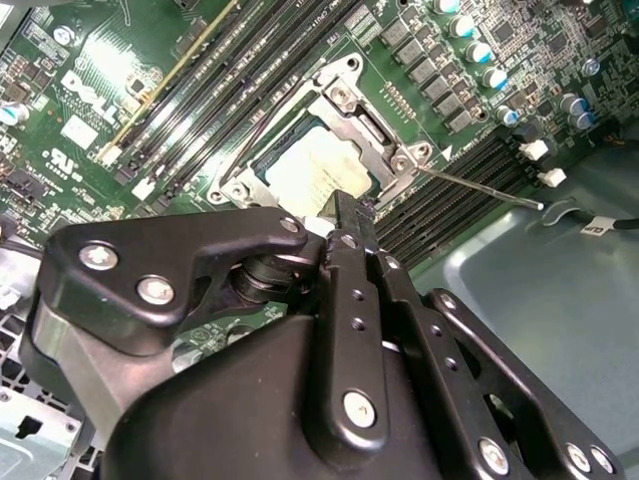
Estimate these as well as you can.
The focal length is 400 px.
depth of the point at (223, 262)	9.5 centimetres
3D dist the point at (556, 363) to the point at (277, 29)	17.9 centimetres
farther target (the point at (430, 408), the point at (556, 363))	the point at (556, 363)
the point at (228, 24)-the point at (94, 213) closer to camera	the point at (228, 24)
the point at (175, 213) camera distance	21.2 centimetres
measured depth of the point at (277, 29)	16.8 centimetres
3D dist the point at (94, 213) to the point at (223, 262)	15.1 centimetres
